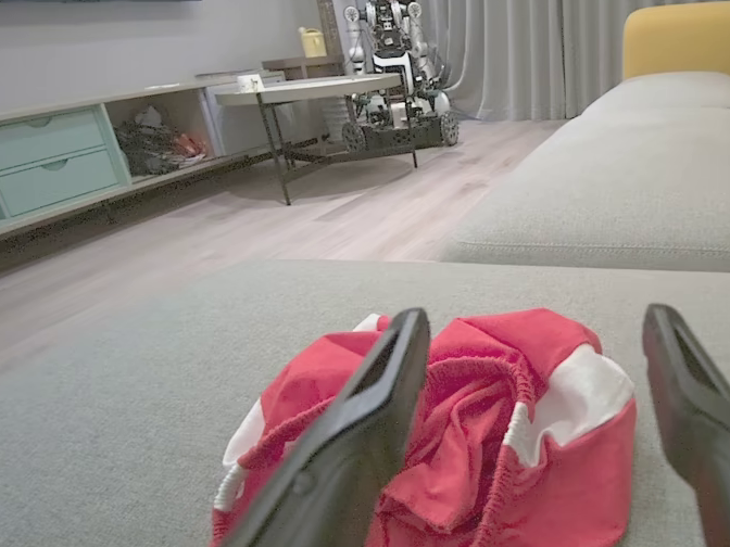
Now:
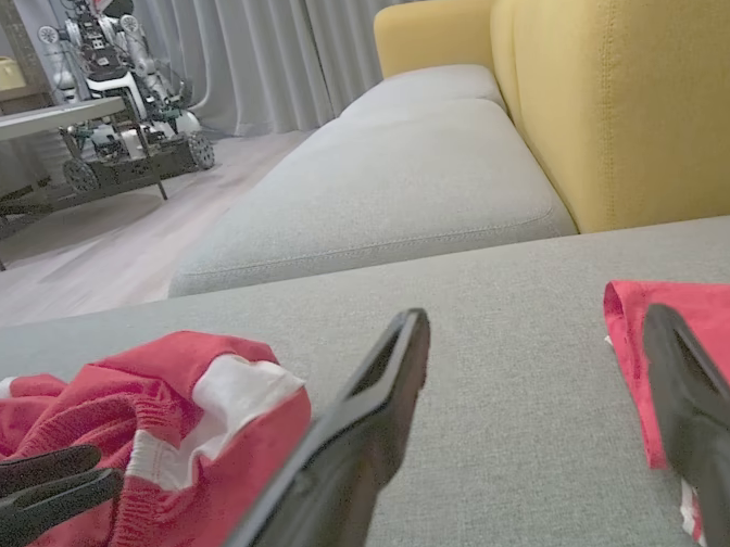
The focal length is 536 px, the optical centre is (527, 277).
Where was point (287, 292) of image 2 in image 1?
[571, 281]
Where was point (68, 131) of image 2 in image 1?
[352, 98]
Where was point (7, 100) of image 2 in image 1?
[312, 65]
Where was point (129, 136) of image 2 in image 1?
[397, 108]
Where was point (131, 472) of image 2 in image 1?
[508, 441]
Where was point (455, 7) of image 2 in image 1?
[711, 12]
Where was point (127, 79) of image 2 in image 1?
[404, 59]
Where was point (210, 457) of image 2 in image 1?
[558, 442]
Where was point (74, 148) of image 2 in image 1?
[353, 112]
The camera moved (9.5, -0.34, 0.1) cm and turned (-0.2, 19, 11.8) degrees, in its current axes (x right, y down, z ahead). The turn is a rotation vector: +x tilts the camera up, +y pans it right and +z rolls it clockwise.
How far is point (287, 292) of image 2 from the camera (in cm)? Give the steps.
In image 1: (571, 281)
Lens distortion: small
Corrected for the turn = (571, 281) rotated by (0.2, -19, -11.8) degrees = (391, 289)
Disparity in x = 391 - 287 = 104 px
Pixels from centre = 391 - 527 = -136 px
Depth = (focal length * move right - pixels from centre * move ahead) / disparity = (536 * 9.5 - (-136) * 0.1) / 104 = (5092 - (-13.6)) / 104 = 5105.6 / 104 = 49.1 cm
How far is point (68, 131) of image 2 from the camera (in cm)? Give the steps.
In image 1: (352, 98)
Lens distortion: too large to triangulate
Depth by eye ≈ 262.1 cm
